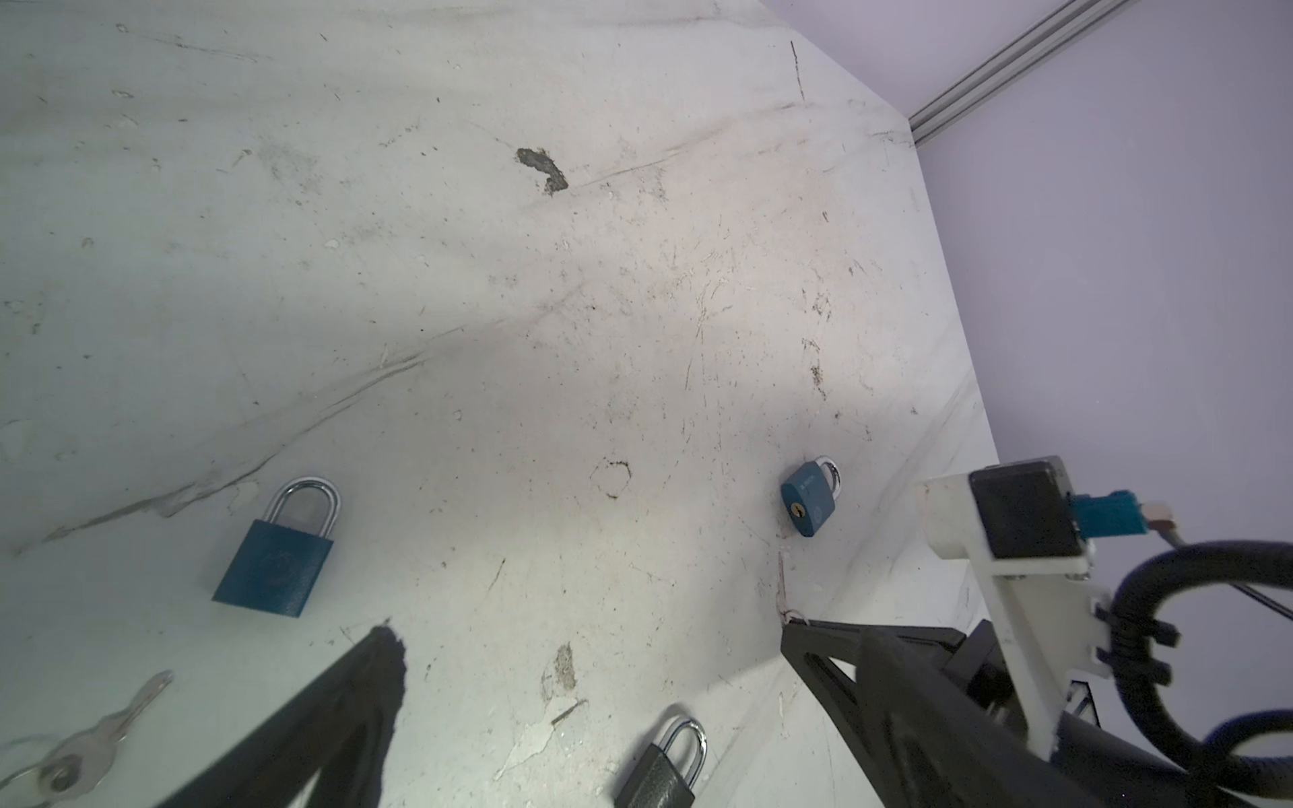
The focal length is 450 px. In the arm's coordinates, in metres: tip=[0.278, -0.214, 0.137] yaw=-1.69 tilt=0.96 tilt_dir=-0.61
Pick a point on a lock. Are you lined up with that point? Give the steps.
Lock: at (271, 574)
Going straight down, the gripper lands at: (466, 618)
Offset right in the image ≈ -0.067 m
Offset up in the image ≈ 0.016 m
Image right, in the arm's axes = (cos(yaw), sin(yaw)) = (cos(-1.69), sin(-1.69)) = (-0.119, -0.993)
Image up, in the arm's axes = (-sin(yaw), cos(yaw)) = (0.993, -0.119)
Move = offset right * image right + offset up * image up = -0.067 * (-0.119, -0.993) + 0.016 * (0.993, -0.119) = (0.024, 0.065) m
Target = tip + move = (0.278, -0.214) + (0.024, 0.065) = (0.302, -0.149) m
Length of the move = sqrt(0.024^2 + 0.065^2) = 0.069 m
Lined up (within 0.02 m)? 0.069 >= 0.02, so no
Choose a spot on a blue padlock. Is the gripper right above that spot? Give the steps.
Blue padlock: at (810, 492)
Going straight down, the gripper lands at: (466, 618)
Offset right in the image ≈ 0.215 m
Offset up in the image ≈ 0.064 m
Image right, in the arm's axes = (cos(yaw), sin(yaw)) = (cos(-1.69), sin(-1.69)) = (-0.119, -0.993)
Image up, in the arm's axes = (-sin(yaw), cos(yaw)) = (0.993, -0.119)
Move = offset right * image right + offset up * image up = 0.215 * (-0.119, -0.993) + 0.064 * (0.993, -0.119) = (0.038, -0.221) m
Target = tip + move = (0.278, -0.214) + (0.038, -0.221) = (0.316, -0.435) m
Length of the move = sqrt(0.038^2 + (-0.221)^2) = 0.224 m
Lined up (within 0.02 m)? 0.224 >= 0.02, so no
